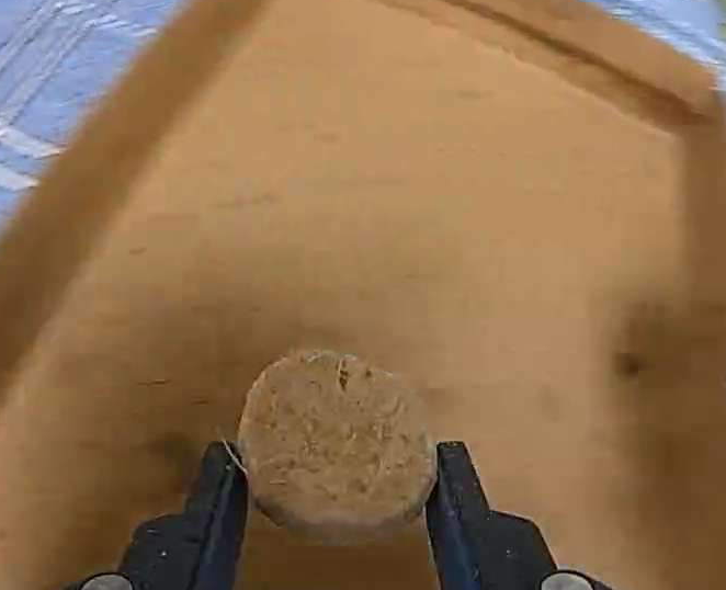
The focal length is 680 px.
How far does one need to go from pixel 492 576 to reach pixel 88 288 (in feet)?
0.46

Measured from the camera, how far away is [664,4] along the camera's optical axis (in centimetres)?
35.9

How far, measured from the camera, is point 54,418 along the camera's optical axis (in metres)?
0.16

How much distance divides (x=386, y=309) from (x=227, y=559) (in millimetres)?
115

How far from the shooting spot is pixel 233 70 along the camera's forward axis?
0.773 ft

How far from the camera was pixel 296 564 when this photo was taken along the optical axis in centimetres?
15.4

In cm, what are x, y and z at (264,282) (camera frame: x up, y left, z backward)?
(0.4, 2.8, -19.2)

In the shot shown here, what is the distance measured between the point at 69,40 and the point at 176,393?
14.5cm

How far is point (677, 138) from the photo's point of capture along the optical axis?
0.29 meters

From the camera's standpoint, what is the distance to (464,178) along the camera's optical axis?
0.23 meters

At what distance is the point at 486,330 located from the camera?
0.20 metres

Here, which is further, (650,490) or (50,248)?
(650,490)

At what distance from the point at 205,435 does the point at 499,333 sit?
3.66 inches

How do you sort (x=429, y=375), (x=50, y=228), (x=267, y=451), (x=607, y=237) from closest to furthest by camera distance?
(x=267, y=451) → (x=50, y=228) → (x=429, y=375) → (x=607, y=237)

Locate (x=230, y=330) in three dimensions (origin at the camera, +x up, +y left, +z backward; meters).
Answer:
(-0.010, 0.036, -0.181)

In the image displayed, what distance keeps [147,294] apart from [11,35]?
12.2 cm

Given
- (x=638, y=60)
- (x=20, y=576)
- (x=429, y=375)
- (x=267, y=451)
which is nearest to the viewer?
(x=267, y=451)

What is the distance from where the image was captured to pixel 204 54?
219 millimetres

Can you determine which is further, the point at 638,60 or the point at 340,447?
the point at 638,60

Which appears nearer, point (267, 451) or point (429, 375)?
point (267, 451)

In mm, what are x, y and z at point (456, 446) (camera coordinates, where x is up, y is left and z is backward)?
(-26, -16, -112)

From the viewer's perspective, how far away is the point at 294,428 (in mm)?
104

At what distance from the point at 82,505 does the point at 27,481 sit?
0.01m
